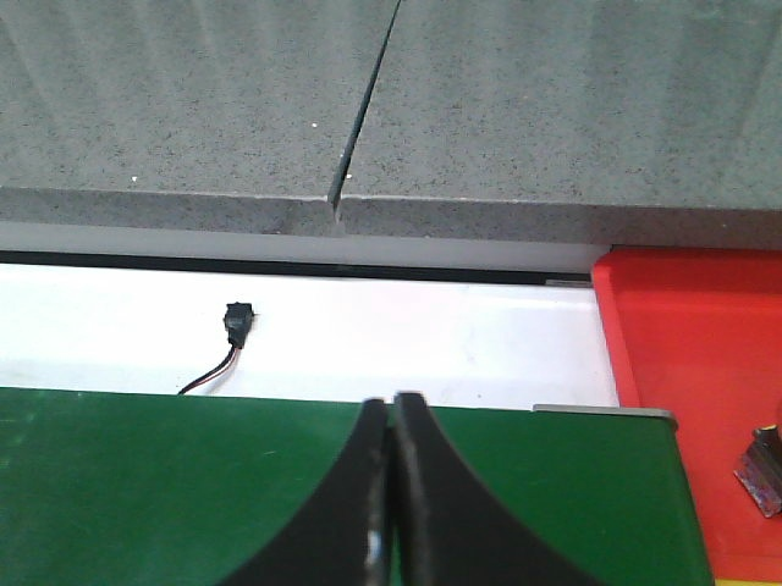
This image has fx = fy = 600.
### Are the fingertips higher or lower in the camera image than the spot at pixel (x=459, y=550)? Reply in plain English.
The fingertips are higher in the camera image.

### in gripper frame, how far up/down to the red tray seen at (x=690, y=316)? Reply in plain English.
Move 0.127m down.

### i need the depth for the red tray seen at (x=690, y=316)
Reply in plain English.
Estimated at 0.484m.

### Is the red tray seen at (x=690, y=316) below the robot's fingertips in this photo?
No.

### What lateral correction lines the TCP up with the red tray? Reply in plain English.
It comes to 0.237m right.

